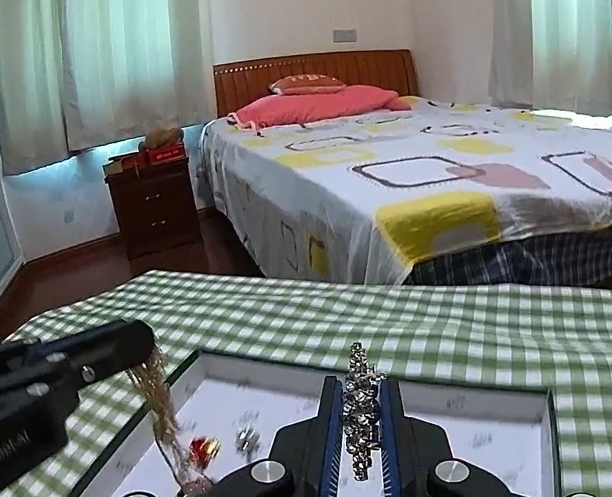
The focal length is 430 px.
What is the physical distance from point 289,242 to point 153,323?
50.5 cm

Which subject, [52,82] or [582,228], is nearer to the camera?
[582,228]

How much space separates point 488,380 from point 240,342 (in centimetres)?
27.1

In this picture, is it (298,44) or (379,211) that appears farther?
(298,44)

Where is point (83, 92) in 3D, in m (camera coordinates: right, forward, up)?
(-1.272, 2.047, 0.888)

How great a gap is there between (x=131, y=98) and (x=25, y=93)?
669mm

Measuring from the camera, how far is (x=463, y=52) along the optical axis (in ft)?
7.291

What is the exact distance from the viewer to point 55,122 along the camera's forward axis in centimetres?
203.3

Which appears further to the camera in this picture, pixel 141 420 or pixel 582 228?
pixel 582 228

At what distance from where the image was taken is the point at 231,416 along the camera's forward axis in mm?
359

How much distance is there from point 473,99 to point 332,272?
196.8cm

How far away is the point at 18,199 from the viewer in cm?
219.6

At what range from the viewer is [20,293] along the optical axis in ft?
6.585

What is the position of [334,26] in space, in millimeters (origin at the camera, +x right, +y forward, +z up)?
(148, 2562, 1486)

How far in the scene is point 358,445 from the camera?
11.3 centimetres

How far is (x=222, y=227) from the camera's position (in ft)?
8.016

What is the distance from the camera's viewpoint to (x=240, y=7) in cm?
233.6

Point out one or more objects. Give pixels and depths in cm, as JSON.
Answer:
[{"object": "red bead", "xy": [204, 449], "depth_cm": 31.4}]
